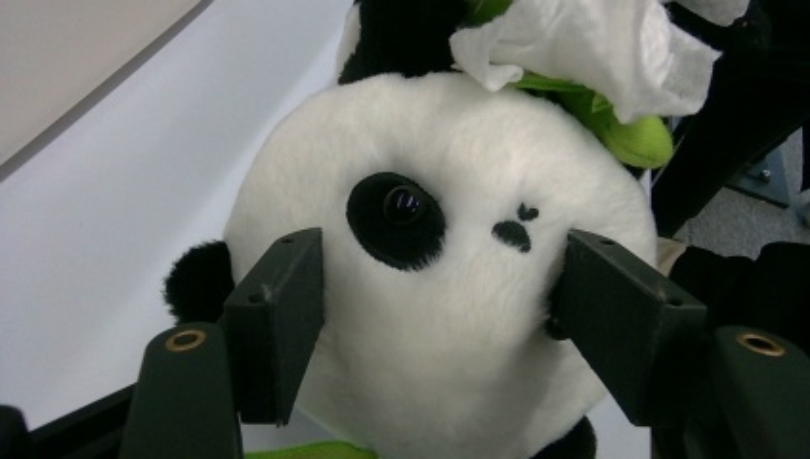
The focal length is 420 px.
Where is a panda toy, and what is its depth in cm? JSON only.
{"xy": [446, 174], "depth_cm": 9.9}
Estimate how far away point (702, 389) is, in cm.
6.1
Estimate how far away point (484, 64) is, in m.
0.098
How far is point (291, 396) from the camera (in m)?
0.072
